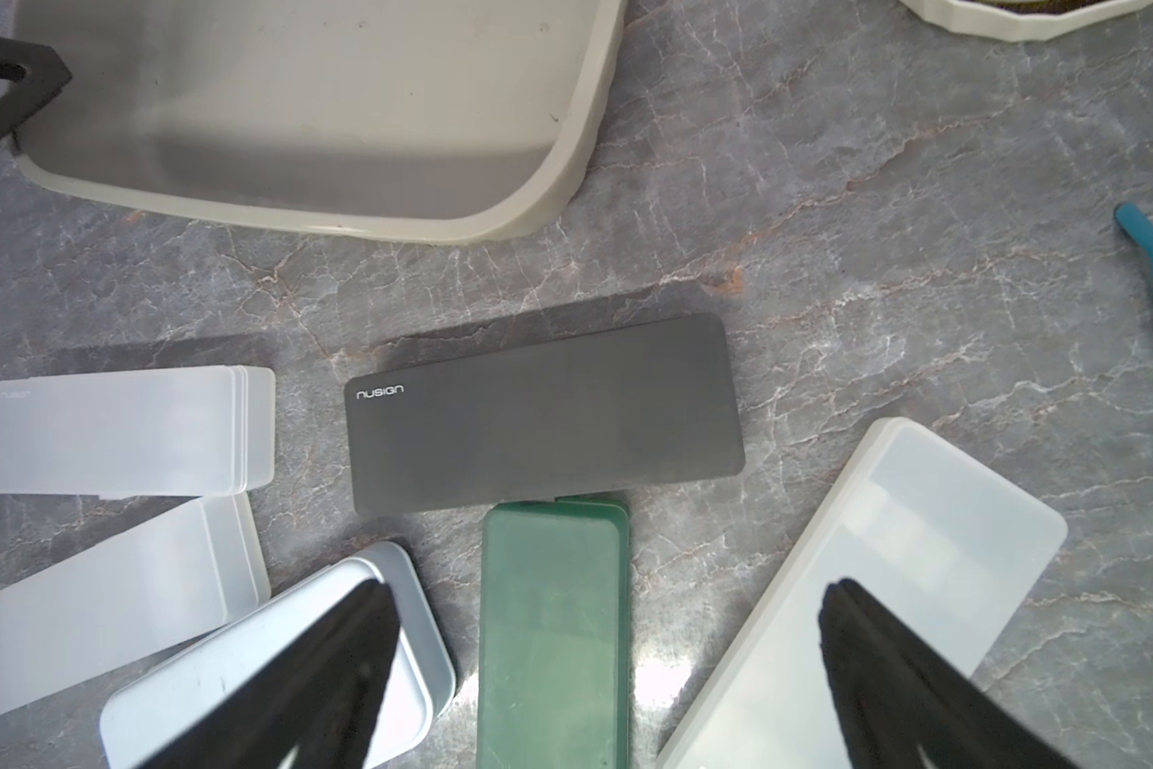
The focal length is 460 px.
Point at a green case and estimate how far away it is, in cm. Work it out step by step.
Position in the image: (555, 554)
Endpoints: (480, 632), (629, 635)
Size in the image = sqrt((629 - 480)^2 + (635 - 632)^2) = 149 px
Actual size: about 7.1 cm
Depth = focal length * actual size / size in the image = 460 * 7.1 / 149 = 21.9 cm
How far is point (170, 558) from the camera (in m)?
0.255
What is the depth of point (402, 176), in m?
0.261
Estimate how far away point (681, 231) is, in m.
0.232
